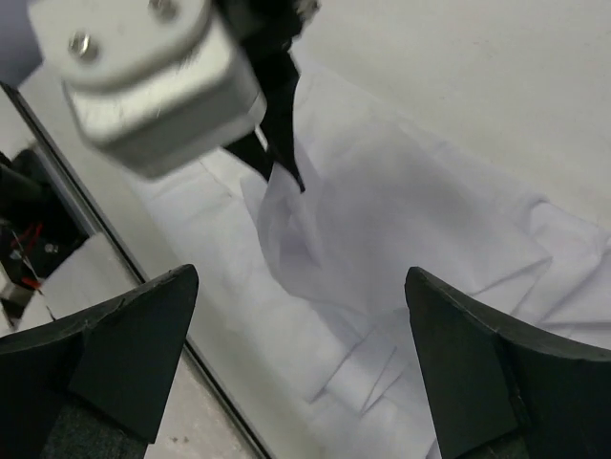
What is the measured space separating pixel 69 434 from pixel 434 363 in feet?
0.309

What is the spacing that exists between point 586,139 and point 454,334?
0.915 feet

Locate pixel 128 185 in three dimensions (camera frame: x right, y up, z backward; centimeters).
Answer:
(-21.3, 4.7, -42.8)

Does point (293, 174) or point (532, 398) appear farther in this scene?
point (293, 174)

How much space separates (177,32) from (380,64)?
33.5cm

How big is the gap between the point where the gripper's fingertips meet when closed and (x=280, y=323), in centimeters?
15.6

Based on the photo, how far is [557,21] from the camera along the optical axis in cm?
33.1

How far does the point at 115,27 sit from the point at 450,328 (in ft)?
0.355

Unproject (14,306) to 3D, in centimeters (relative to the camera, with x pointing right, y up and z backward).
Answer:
(-34.2, -9.1, -42.3)

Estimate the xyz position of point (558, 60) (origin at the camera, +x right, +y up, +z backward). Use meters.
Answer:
(0.210, 0.143, -0.319)

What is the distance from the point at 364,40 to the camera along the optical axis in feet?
1.282

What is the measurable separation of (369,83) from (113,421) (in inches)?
13.94

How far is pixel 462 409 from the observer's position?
0.092 m

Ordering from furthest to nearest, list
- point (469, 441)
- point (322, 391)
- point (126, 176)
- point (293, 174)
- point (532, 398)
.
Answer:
point (126, 176)
point (322, 391)
point (293, 174)
point (469, 441)
point (532, 398)

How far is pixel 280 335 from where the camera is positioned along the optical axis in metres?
0.290

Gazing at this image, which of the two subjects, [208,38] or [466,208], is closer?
[208,38]

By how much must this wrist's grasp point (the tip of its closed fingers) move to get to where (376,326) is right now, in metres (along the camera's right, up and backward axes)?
(0.053, -0.056, -0.131)

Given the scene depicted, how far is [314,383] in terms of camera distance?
0.899 ft

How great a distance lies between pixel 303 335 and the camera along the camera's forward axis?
28.7cm

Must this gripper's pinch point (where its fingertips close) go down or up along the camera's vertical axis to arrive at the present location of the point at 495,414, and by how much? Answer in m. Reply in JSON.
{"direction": "down", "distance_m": 0.019}

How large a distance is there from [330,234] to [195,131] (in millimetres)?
215

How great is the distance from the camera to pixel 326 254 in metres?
0.294

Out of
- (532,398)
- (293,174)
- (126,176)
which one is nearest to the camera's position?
(532,398)

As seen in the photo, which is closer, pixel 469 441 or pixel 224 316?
pixel 469 441

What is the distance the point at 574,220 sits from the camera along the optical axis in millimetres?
262

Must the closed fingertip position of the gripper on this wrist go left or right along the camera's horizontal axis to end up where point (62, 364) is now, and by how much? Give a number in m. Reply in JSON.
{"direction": "left", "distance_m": 0.043}

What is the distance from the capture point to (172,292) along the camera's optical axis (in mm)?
125
